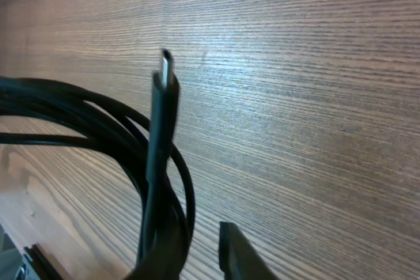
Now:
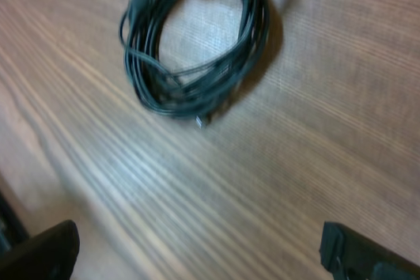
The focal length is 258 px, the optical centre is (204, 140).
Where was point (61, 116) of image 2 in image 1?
[83, 201]
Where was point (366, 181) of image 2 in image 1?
[284, 198]
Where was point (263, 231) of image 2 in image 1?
hidden
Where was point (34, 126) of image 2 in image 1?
[68, 213]
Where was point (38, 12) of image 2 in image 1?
[54, 127]
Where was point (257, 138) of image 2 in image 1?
[206, 184]
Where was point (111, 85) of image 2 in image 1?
[109, 169]
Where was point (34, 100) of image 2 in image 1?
[64, 193]
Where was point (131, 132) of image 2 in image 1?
[129, 201]
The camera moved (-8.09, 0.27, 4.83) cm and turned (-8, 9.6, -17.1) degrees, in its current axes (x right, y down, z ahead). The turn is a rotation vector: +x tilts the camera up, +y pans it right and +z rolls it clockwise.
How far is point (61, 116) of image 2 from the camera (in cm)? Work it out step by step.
Same point in image 1: (83, 201)
Lens distortion: small
Without the rotation = (83, 201) rotated by (8, -9.6, 17.1) degrees = (19, 121)
Parallax in x = 19 - 61 = -42 px
Pixels from centre = 19 - 204 = -185 px
Depth = (focal length · move right - pixels from centre · move ahead) / parallax = (258 · (-8.09) - (-185) · 4.83) / (-42) = (-2087.22 - (-893.55)) / (-42) = -1193.67 / (-42) = 28.4 cm
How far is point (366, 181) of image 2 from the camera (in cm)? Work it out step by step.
Same point in image 1: (284, 198)
Lens distortion: small
Without the rotation = (284, 198) rotated by (8, -9.6, 17.1) degrees = (224, 174)
Parallax in x = 224 - 366 = -142 px
Pixels from centre = 224 - 204 = 20 px
Depth = (focal length · move right - pixels from centre · move ahead) / parallax = (258 · (-8.09) - 20 · 4.83) / (-142) = (-2087.22 - 96.6) / (-142) = -2183.82 / (-142) = 15.4 cm
